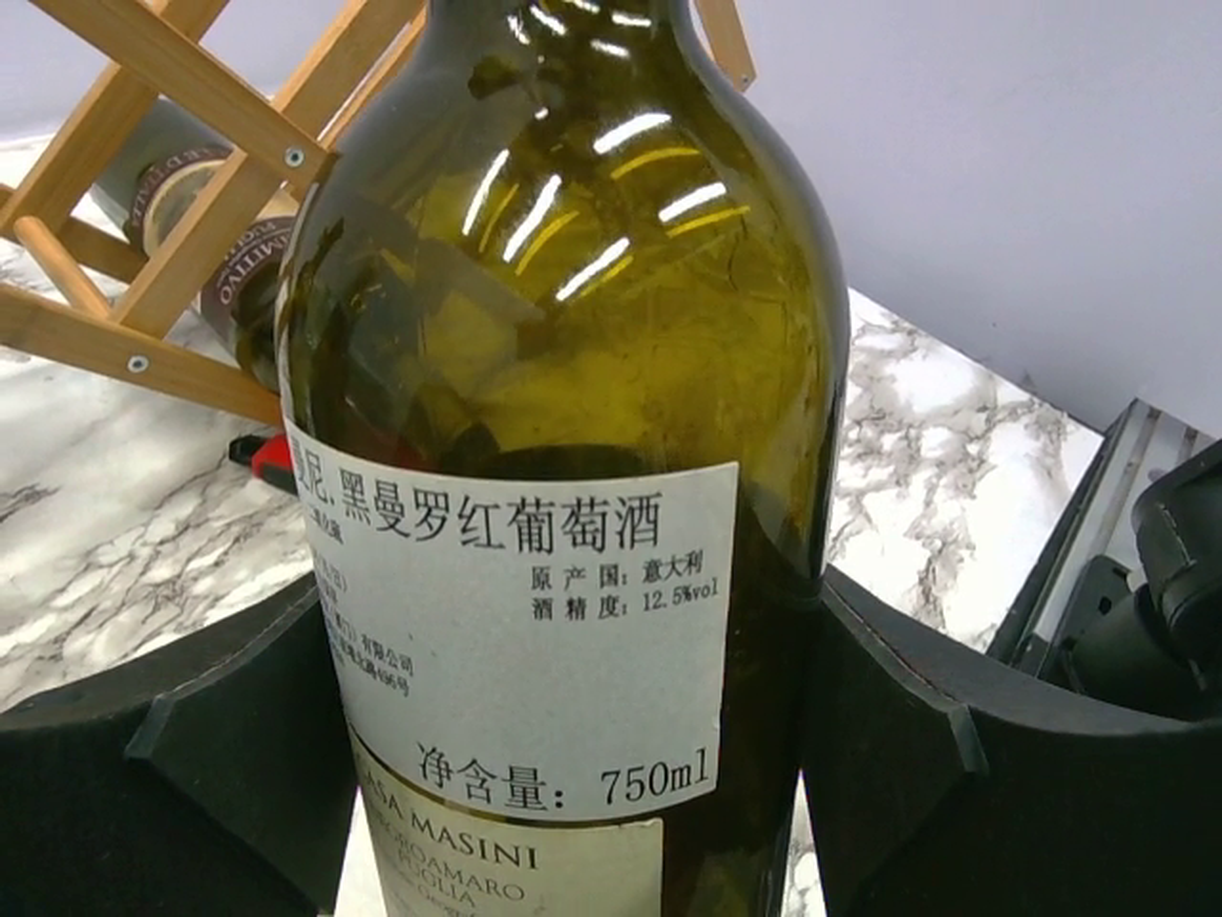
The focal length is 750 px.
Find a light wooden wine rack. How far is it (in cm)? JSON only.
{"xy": [281, 138], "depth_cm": 28.3}
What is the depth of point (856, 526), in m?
0.443
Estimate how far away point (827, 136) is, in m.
0.636
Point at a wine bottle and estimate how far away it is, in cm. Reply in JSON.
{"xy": [562, 323], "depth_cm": 7.4}
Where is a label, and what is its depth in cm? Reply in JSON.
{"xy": [527, 631], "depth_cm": 8.3}
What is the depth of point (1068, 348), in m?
0.598
